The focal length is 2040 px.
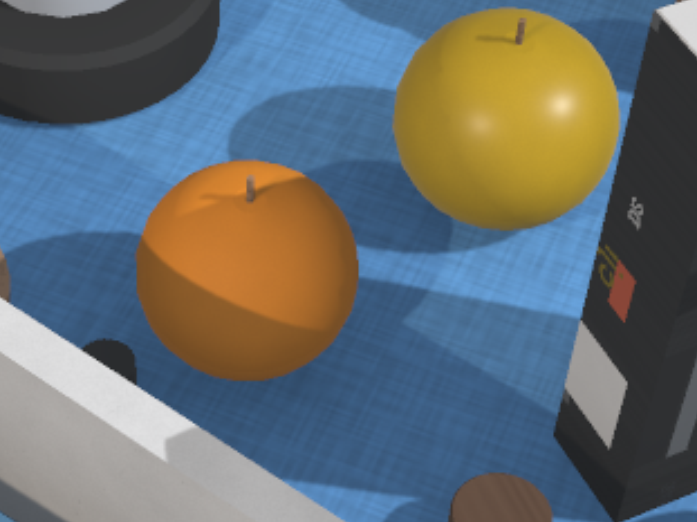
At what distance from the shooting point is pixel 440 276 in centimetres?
71.8

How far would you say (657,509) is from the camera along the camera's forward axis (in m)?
0.66

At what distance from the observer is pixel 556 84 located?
686mm

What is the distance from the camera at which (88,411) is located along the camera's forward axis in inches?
20.45

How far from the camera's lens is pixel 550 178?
2.262 ft

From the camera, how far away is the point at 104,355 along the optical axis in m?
0.66
